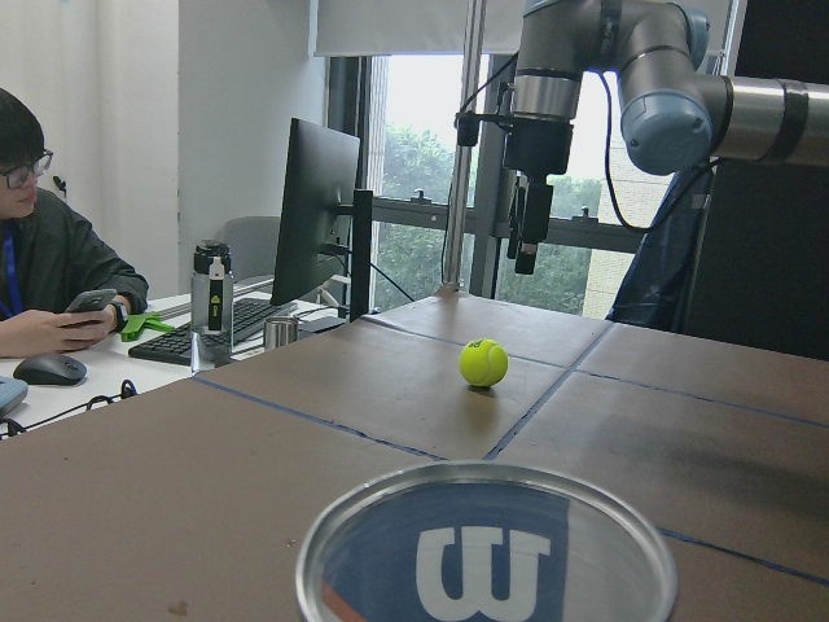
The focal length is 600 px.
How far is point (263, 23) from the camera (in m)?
2.47
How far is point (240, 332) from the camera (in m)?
1.24
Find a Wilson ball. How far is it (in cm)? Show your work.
Pixel: (482, 362)
Opposite edges: (459, 362), (507, 362)
Size in the image = 507 - 459 = 48 px
Actual size ≈ 6.4 cm
Depth = focal length · actual size / size in the image = 600 · 6.4 / 48 = 80.0 cm
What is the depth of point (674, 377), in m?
0.95
